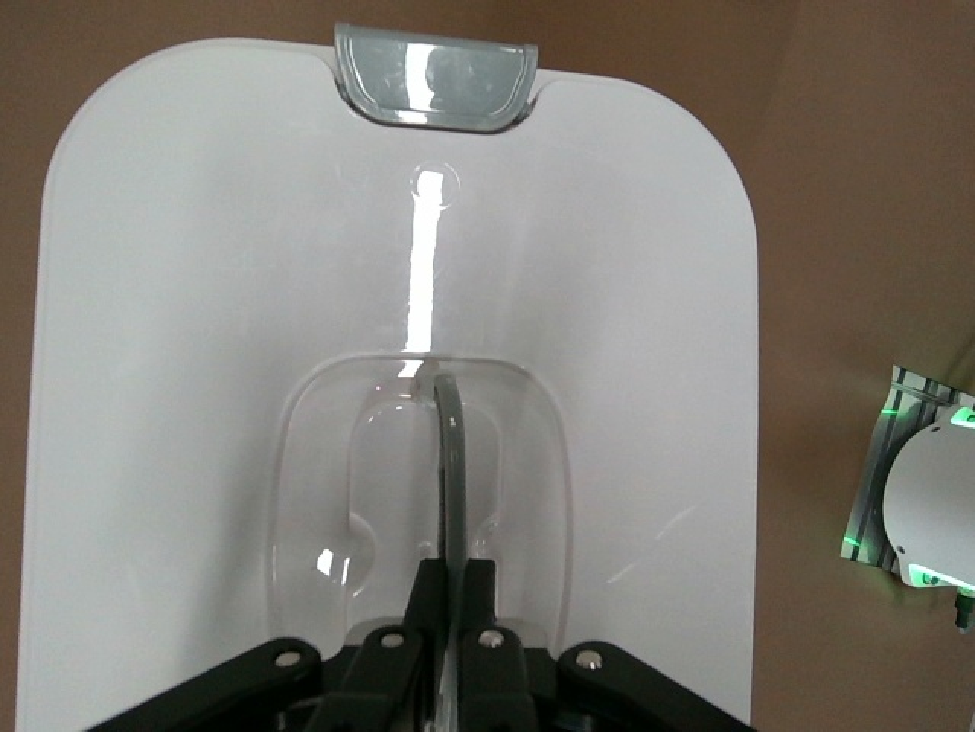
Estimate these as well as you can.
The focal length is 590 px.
Please tell me the depth of the grey clip as seen from the camera. A rough figure will do. Answer: 0.18 m
Does the grey clip have a width larger than 0.041 m? Return a boolean. Answer: False
How long is the grey clip physically? A rough figure will do. Answer: 0.06 m
